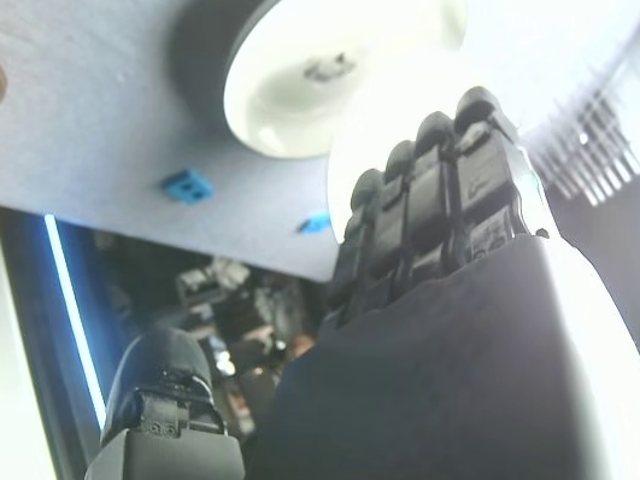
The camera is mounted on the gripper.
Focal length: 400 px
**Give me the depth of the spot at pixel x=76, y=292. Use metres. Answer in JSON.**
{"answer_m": 0.586}

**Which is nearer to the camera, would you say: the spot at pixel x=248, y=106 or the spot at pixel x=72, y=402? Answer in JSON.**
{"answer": "spot at pixel x=248, y=106"}

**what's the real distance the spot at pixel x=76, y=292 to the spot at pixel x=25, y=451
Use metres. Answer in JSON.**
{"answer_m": 0.211}

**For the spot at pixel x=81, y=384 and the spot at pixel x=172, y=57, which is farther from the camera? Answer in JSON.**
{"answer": "spot at pixel x=81, y=384"}

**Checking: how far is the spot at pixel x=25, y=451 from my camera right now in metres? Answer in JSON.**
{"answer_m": 0.440}

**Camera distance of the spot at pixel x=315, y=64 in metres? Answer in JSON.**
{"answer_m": 0.300}

